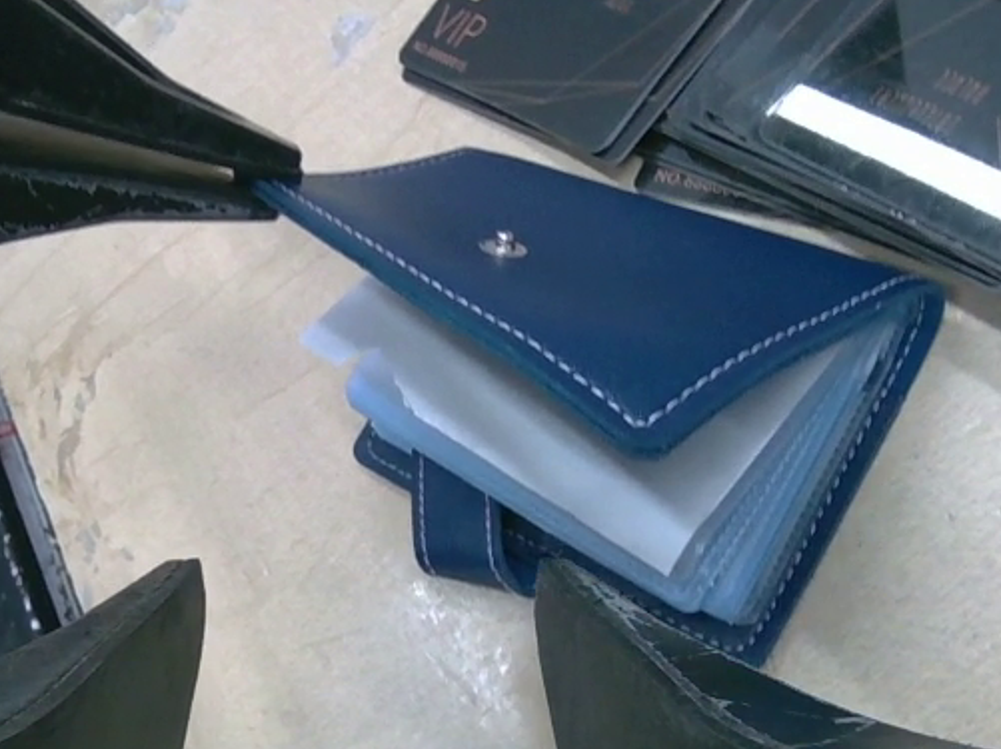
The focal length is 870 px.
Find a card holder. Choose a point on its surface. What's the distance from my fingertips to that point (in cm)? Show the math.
Where the fingertips would meet: pixel (364, 587), depth: about 14.8 cm
Card holder: pixel (632, 362), depth: about 11.6 cm
Forward = object depth - fingertip depth = 11.6 - 14.8 = -3.2 cm
Right of the fingertips: about 3.6 cm
Down from the fingertips: about -3.6 cm
Total distance = sqrt(forward^2 + right^2 + down^2) = sqrt((-3.2)^2 + 3.6^2 + (-3.6)^2) = 6.0 cm
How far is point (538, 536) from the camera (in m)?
0.173
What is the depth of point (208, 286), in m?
0.275
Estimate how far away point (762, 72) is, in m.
0.163
